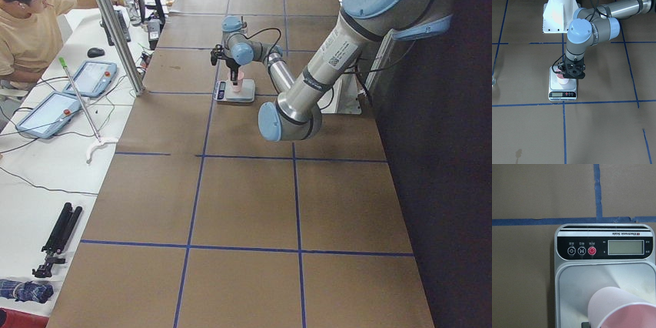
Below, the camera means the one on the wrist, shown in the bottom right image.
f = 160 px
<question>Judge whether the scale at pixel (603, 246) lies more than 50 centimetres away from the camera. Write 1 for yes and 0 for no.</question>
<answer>0</answer>
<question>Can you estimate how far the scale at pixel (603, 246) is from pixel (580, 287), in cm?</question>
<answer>6.6</answer>
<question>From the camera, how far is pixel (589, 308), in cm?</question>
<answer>19.8</answer>
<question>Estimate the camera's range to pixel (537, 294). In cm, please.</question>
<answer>24.3</answer>
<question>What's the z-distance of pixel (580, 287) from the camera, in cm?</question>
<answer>21.1</answer>
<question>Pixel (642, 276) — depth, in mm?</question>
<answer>216</answer>
